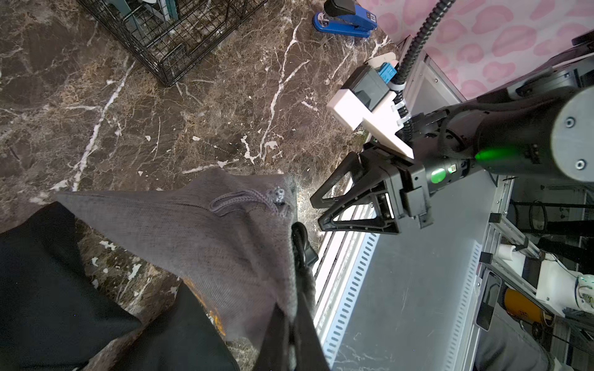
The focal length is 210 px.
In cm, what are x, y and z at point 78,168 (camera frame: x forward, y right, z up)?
(29.1, -29.6, 2.2)

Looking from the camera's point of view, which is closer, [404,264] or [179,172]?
[179,172]

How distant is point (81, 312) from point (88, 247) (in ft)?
0.30

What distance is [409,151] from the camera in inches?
7.86

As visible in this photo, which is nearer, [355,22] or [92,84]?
[92,84]

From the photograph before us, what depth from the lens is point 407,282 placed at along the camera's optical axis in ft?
1.66

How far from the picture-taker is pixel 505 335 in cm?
68.2

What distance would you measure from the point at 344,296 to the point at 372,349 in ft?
0.46

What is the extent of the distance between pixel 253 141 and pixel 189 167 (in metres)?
0.12

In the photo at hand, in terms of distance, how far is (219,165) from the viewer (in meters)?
0.36

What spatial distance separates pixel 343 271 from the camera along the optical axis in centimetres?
44.2

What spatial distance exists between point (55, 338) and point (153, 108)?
0.29 metres

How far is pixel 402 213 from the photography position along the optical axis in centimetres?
19.9

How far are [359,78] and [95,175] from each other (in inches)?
14.43

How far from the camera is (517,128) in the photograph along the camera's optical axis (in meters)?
0.16

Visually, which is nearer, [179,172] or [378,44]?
[179,172]

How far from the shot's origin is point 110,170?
0.999 ft

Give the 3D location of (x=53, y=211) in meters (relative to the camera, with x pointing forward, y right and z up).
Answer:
(0.261, -0.298, -0.031)

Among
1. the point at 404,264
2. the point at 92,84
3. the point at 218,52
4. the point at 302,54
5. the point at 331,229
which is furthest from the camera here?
the point at 404,264

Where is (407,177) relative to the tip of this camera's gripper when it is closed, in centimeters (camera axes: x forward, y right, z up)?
(9.2, 10.6, 5.6)

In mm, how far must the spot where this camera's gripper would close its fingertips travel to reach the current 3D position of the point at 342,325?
420

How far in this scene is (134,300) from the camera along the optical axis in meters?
0.31

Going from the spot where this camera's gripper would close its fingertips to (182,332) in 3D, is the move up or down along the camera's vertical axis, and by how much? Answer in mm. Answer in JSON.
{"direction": "down", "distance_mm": 131}

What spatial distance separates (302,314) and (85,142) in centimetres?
38.2

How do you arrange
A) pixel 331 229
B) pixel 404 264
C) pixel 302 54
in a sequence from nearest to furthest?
pixel 331 229 < pixel 302 54 < pixel 404 264

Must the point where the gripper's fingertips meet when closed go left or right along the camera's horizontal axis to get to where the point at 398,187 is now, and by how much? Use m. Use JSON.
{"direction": "right", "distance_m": 0.099}

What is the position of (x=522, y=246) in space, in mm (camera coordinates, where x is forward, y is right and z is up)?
(667, 748, -184)
